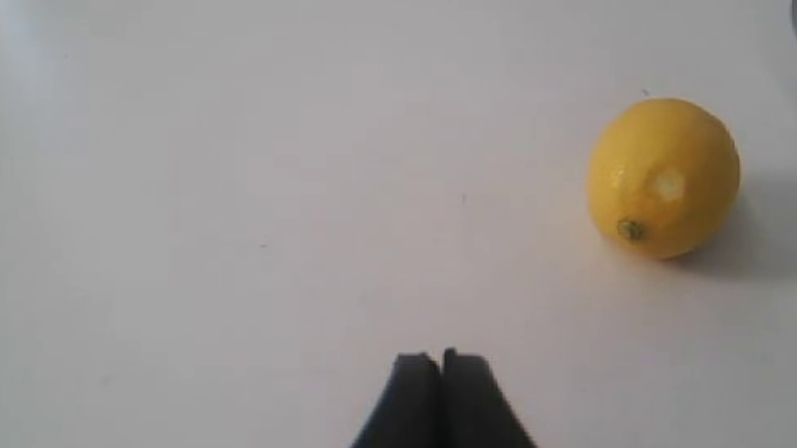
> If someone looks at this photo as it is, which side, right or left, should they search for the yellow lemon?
Right
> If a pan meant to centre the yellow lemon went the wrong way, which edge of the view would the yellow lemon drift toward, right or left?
Right
